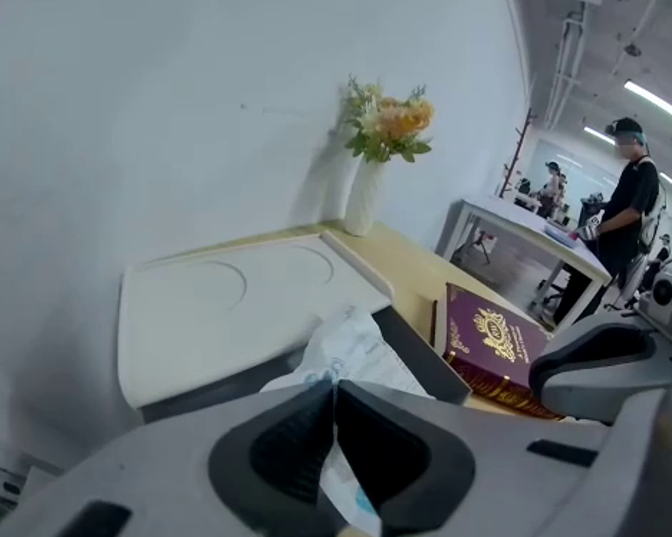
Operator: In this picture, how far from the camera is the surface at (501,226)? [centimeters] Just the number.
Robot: 114.2
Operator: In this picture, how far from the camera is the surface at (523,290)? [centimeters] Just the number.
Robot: 206.5
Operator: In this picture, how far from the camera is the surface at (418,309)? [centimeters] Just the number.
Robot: 33.7
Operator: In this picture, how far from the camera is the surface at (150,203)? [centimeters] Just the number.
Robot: 24.8
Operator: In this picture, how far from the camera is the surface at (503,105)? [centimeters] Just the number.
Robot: 120.1
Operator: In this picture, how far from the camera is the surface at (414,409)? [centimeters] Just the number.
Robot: 6.9
